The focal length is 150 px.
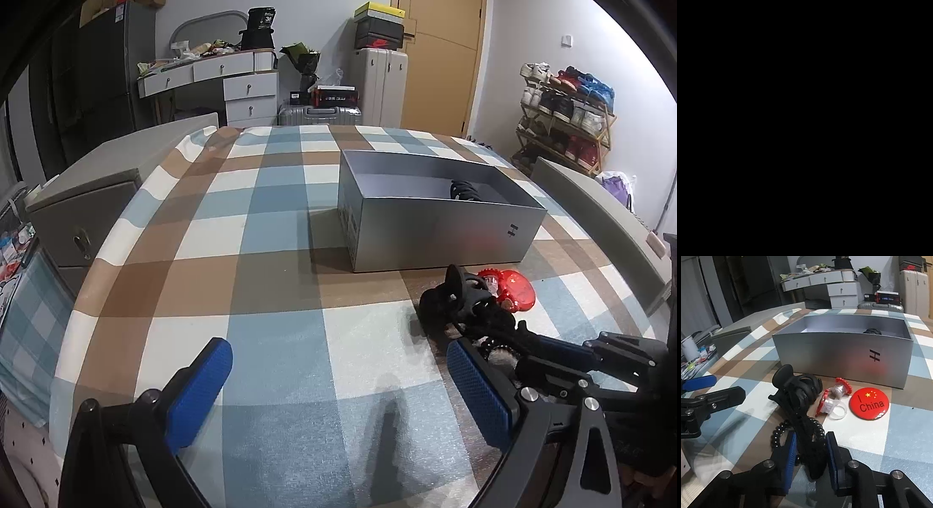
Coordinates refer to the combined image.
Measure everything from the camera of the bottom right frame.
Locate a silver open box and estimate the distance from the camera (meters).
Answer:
[841,354], 0.168 meters

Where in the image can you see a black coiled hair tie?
(780, 431)

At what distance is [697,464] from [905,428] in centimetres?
23.9

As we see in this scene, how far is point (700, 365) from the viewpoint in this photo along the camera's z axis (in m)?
0.73

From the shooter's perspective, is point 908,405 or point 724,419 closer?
point 908,405

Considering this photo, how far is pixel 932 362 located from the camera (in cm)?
17.9

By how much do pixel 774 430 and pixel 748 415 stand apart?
0.160 feet

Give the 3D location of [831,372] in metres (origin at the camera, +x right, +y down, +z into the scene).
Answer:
(0.032, -0.013, 0.192)

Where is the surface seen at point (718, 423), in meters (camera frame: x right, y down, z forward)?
(-0.126, 0.055, 0.173)

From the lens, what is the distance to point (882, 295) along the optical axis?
1080 millimetres

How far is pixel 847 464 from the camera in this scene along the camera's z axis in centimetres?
7.1

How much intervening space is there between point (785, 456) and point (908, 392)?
0.507 feet

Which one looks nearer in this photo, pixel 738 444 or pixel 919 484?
pixel 919 484

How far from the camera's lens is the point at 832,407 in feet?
0.46

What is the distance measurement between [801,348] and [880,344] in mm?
100

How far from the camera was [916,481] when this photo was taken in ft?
0.23

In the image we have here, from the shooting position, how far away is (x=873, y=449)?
10.7cm

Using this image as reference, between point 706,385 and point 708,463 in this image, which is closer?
point 708,463

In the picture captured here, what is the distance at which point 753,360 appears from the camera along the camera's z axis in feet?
1.02
